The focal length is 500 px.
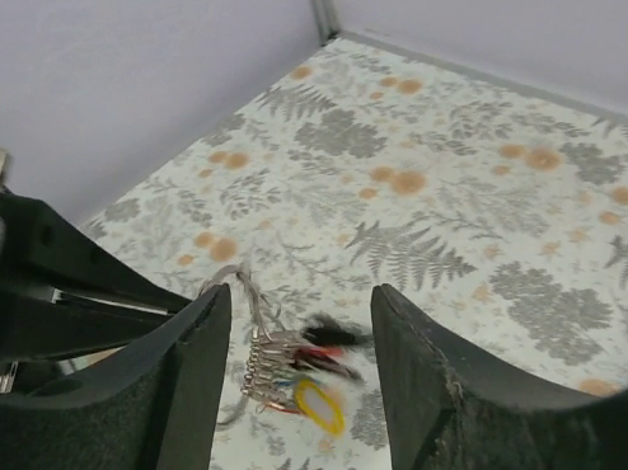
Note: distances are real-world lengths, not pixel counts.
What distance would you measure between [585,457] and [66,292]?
0.616 feet

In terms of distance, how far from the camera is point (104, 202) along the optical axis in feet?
2.86

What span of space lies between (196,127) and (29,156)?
29.0 centimetres

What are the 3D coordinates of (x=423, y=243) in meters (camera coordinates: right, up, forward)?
(0.132, -0.010, 0.600)

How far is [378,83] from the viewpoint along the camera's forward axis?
2.736 feet

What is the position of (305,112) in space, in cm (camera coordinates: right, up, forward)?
(-1.4, 20.5, 83.0)

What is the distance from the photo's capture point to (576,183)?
0.60 m

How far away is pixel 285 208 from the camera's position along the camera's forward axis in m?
0.69

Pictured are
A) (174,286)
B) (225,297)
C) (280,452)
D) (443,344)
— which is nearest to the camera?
(443,344)

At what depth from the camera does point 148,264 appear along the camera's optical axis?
2.263 feet

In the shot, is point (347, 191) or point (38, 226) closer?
point (38, 226)

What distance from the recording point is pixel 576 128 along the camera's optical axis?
65.9cm

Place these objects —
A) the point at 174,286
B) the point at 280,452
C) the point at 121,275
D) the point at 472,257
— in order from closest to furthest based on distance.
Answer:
the point at 121,275
the point at 280,452
the point at 472,257
the point at 174,286

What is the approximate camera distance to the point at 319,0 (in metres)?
0.96

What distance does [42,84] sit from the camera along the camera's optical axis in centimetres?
71.9

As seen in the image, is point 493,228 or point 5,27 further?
point 5,27

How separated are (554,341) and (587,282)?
79mm

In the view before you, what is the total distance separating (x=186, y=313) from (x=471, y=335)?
1.463 feet

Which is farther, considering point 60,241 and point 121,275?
point 121,275

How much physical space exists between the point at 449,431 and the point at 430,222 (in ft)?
1.84

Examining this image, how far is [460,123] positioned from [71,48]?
58.2 centimetres

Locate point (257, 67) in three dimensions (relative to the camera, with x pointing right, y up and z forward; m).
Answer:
(-0.109, 0.322, 0.954)

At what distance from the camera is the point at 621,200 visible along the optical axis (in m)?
0.57
